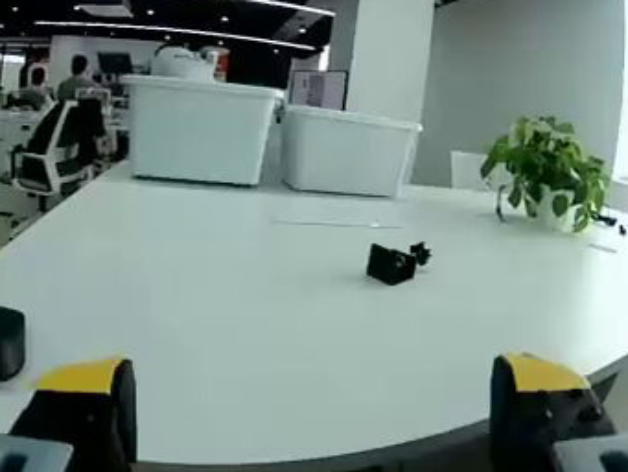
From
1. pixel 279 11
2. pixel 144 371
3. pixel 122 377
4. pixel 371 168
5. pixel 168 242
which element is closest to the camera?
pixel 122 377

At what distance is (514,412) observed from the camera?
0.081 metres

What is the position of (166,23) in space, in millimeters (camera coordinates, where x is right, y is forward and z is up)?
(-2125, 4619, 2939)

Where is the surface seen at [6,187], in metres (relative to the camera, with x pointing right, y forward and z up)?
(-2.335, 2.256, 0.259)

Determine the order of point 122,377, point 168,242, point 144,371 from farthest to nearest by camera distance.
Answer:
1. point 168,242
2. point 144,371
3. point 122,377

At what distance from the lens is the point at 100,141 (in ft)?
6.862

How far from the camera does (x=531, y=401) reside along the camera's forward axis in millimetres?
82

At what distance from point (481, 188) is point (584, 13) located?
6.647ft

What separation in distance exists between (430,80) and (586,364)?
4739 millimetres

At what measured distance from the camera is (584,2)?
207.4 centimetres

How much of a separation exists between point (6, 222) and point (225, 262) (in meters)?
2.716

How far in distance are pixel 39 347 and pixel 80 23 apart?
585.0 centimetres

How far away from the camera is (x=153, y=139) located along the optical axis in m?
0.935

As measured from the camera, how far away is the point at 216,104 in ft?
3.054

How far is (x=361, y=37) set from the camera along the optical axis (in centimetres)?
287.5

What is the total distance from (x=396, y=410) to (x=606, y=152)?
2766 millimetres

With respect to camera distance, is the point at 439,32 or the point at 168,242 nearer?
the point at 168,242

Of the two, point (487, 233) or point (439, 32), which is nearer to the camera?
point (487, 233)

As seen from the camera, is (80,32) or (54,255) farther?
(80,32)

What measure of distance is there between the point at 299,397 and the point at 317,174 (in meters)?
0.851

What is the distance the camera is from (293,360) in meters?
0.351

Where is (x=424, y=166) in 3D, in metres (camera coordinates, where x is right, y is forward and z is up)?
(1.360, 4.586, 0.823)

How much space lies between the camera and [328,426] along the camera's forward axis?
271mm
